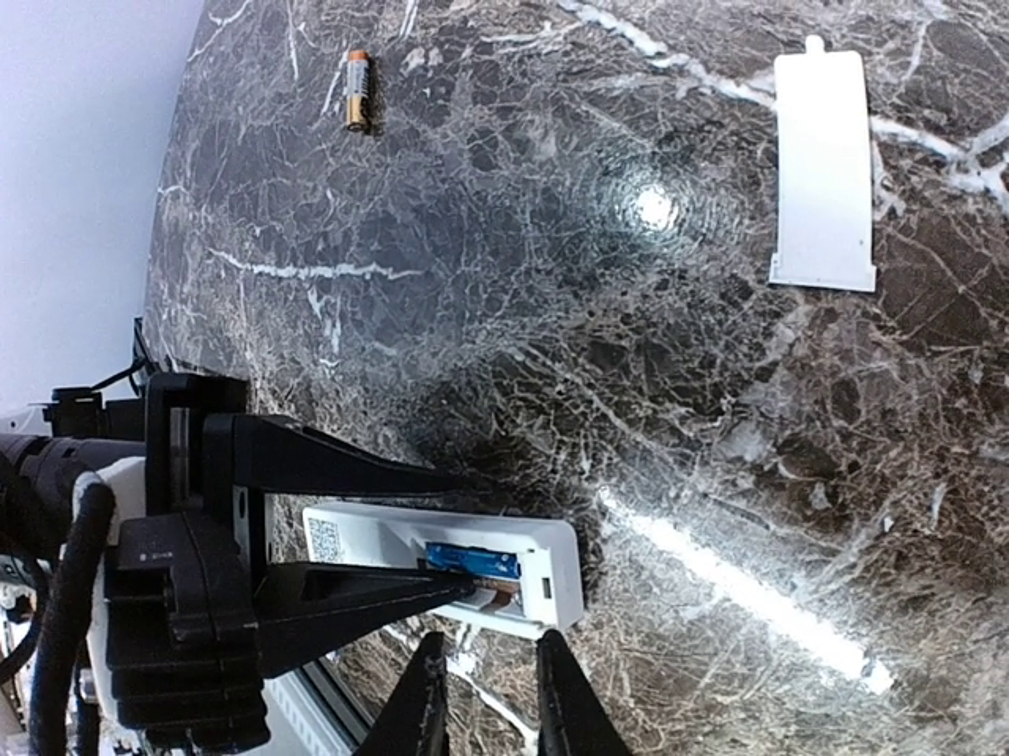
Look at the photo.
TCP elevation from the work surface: 2.8 inches.
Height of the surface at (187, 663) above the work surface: 4.9 inches.
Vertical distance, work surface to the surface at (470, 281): 0.0 inches.
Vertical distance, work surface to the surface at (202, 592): 4.7 inches.
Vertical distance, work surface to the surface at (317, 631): 2.8 inches.
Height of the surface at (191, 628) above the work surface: 4.8 inches.
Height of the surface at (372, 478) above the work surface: 1.9 inches.
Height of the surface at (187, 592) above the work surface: 4.8 inches.
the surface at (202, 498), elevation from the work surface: 3.8 inches.
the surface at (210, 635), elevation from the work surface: 4.7 inches.
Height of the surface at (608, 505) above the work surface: 0.0 inches.
